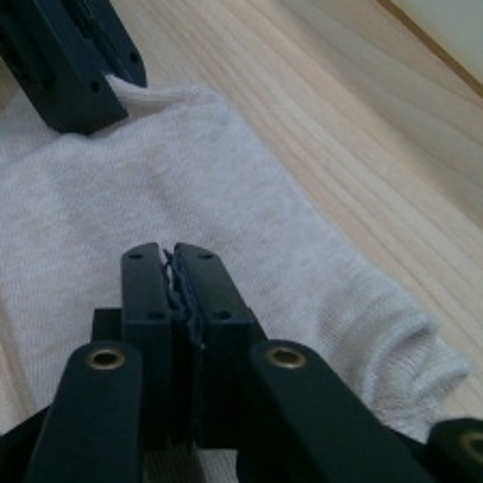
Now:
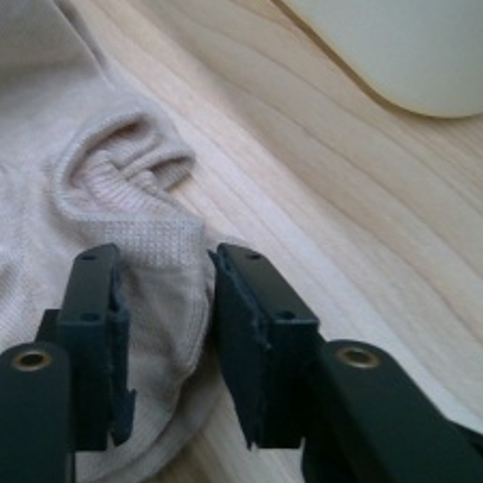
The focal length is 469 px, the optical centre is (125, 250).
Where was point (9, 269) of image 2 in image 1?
hidden
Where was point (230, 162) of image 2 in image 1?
[451, 243]
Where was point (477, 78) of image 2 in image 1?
out of view
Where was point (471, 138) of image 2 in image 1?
out of view
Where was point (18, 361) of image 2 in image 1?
on the gripper
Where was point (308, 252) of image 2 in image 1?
out of view
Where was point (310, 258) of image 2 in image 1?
out of view
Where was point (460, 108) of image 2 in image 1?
out of view
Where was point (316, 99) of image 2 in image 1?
out of view
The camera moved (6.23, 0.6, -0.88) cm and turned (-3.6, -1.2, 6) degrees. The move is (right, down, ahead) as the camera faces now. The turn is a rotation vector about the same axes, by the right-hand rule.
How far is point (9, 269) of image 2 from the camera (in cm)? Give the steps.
Same point in image 1: hidden, so can't triangulate
Depth ≈ 9.9 cm
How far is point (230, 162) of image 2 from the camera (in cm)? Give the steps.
Same point in image 1: (451, 243)
Lens distortion: small
Corrected for the turn = (451, 243) rotated by (3.6, 1.2, -6) degrees = (463, 178)
Shift in x = 463 - 230 = 233 px
Pixels from centre = 463 - 125 = 338 px
Depth = (focal length × move right - pixels from centre × move ahead) / shift = (469 × 6.23 - 338 × (-0.88)) / 233 = (2921.87 - (-297.44)) / 233 = 3219.31 / 233 = 13.8 cm
